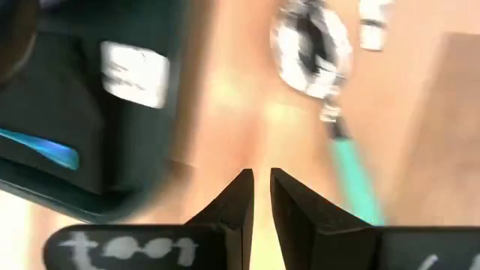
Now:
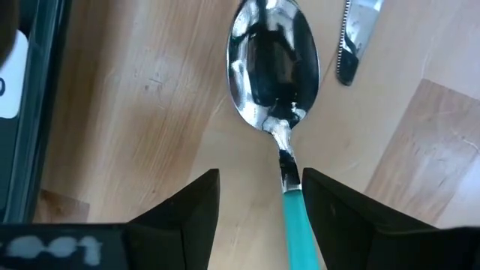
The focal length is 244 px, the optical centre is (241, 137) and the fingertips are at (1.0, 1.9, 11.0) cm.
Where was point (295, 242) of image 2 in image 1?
[343, 175]
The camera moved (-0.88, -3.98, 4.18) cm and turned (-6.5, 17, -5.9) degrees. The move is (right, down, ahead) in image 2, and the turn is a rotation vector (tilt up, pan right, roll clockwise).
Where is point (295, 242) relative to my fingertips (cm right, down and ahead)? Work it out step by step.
Match in image 1: (343, 175)
Lens distortion: small
With the camera's turn undone = (343, 175) rotated by (6.5, -17, 5.9) degrees = (262, 151)
Shift in y = 151 − 242 = -91 px
Pixels from centre = 151 − 137 = 14 px
Depth = (focal length × move down − pixels from centre × move ahead) ÷ shift = (244 × (-3.98) − 14 × 4.18) ÷ (-91) = (-971.12 − 58.52) ÷ (-91) = -1029.64 ÷ (-91) = 11.3 cm
Right of the camera = (x − centre x) × depth ÷ focal length = (295 − 241) × 11.3 ÷ 244 = 2.5 cm
Down from the camera = (y − centre y) × depth ÷ focal length = (242 − 137) × 11.3 ÷ 244 = 4.9 cm
Offset = (right, down, depth) − fingertips = (2.5, 4.9, 11.3) − (1.0, 1.9, 11.0) = (1.5, 3.0, 0.3) cm
Between the fingers? no
